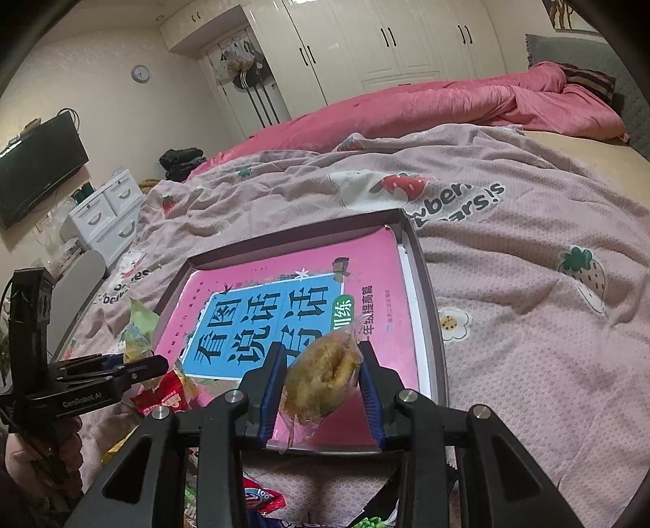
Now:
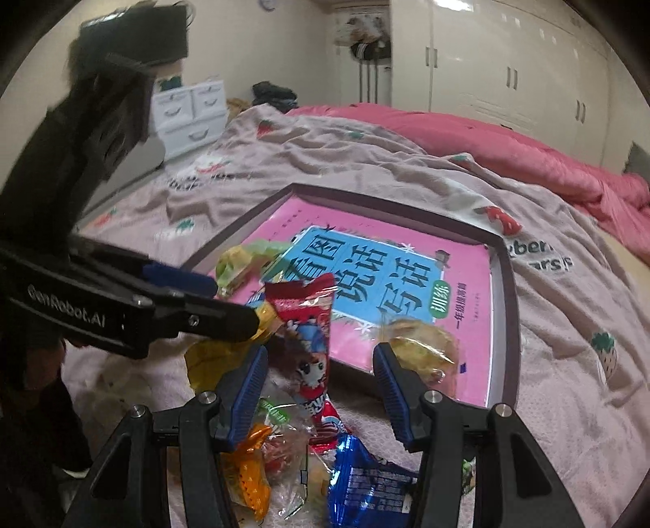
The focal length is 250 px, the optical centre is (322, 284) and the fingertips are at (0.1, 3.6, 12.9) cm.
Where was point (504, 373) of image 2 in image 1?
[436, 375]
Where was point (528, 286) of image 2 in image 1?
[454, 246]
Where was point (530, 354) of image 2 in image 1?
[478, 330]
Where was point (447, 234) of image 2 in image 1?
[344, 236]
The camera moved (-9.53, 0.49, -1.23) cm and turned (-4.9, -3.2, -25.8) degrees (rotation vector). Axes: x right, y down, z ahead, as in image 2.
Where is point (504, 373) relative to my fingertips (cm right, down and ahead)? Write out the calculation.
Match in image 1: (436, 375)
Lens distortion: too large to triangulate
Depth by eye ≈ 14.7 cm
Right of the camera ≈ 14.2 cm
Down from the camera ≈ 7.0 cm
Offset = (right, down, depth) − fingertips = (14.2, 7.0, 14.7) − (0.1, 3.6, 12.9) = (14.1, 3.4, 1.8) cm
If I closed now, would that point be between the fingertips? no
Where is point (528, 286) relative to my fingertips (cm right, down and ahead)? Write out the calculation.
Match in image 1: (454, 246)
Lens distortion: too large to triangulate
Depth by eye ≈ 21.9 cm
Right of the camera ≈ 24.2 cm
Down from the camera ≈ 0.3 cm
Offset = (right, down, depth) − fingertips = (24.2, 0.3, 21.9) − (0.1, 3.6, 12.9) = (24.1, -3.3, 9.0) cm
If I closed now, would that point be between the fingertips? no
